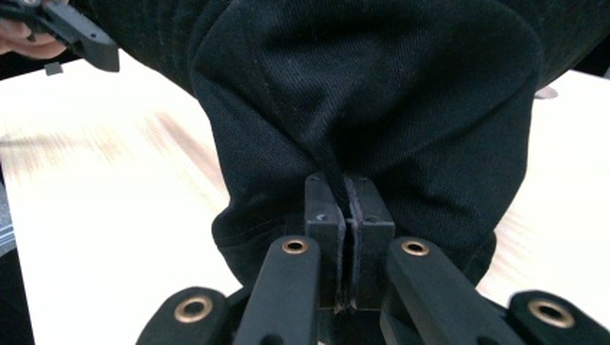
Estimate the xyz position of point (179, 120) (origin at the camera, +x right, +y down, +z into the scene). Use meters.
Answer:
(-0.145, -0.062, 0.363)

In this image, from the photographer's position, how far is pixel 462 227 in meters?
0.096

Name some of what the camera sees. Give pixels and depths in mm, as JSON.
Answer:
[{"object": "black cloth", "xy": [335, 153], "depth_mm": 94}]

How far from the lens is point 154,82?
43.8cm

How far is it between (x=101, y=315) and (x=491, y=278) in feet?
0.841

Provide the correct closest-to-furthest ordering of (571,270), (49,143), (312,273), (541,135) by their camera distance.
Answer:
(312,273), (571,270), (541,135), (49,143)

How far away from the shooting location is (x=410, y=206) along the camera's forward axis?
0.324 ft

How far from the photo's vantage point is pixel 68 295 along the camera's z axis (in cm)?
21.5

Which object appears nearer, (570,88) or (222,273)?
(222,273)

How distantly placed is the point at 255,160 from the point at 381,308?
0.056 metres

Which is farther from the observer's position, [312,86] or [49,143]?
[49,143]

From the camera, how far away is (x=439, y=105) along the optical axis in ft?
0.286

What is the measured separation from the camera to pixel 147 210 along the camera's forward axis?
0.874 ft

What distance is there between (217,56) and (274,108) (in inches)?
0.99

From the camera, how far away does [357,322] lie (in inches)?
3.59

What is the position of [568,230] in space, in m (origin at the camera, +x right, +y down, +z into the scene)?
(0.191, 0.041, 0.223)

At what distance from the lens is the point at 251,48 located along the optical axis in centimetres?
8.4

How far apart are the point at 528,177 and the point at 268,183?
0.846ft
